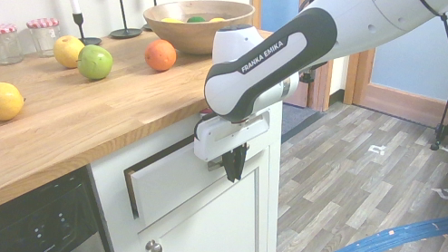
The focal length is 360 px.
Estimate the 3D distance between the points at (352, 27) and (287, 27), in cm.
8.1
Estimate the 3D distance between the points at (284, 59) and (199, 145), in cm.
29.2
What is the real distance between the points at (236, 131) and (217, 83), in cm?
20.6
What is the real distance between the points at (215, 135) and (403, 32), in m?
0.391
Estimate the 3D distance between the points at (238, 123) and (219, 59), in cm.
14.1
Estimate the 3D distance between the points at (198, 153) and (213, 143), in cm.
3.7
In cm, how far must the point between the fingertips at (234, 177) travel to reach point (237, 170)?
2.1
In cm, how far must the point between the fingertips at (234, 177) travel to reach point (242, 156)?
5.9
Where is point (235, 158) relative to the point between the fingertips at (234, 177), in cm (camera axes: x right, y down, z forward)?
0.3, -4.8, -4.0
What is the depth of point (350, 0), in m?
0.432
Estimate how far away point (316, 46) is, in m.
0.451
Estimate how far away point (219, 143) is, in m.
0.722
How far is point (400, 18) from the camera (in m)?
0.430
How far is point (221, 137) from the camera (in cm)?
72.1
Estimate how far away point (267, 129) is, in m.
0.817
